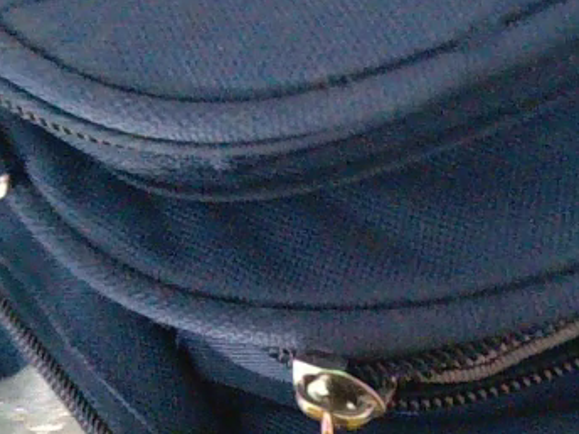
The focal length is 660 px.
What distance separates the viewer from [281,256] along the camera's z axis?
10.1 cm

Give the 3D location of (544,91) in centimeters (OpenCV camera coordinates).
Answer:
(3.6, -1.8, 9.0)

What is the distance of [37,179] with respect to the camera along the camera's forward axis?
119 mm

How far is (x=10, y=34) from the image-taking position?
111 mm

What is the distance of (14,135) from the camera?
0.124 metres

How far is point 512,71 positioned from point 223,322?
55 millimetres

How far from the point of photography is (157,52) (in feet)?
0.334

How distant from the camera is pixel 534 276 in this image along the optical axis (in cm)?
9.1

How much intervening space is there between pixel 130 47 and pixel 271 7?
2.3 centimetres

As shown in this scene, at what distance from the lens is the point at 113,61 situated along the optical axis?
0.338 ft

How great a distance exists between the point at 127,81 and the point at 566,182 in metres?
0.066

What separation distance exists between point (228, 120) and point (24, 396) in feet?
0.582

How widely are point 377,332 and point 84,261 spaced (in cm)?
5.0

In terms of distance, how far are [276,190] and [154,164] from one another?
1.9 cm

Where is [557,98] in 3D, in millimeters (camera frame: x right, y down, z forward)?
(38, -17, 91)

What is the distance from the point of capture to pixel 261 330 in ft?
0.323

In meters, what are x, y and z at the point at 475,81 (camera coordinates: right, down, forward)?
(0.025, -0.018, 0.087)

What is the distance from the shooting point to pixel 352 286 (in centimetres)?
9.7
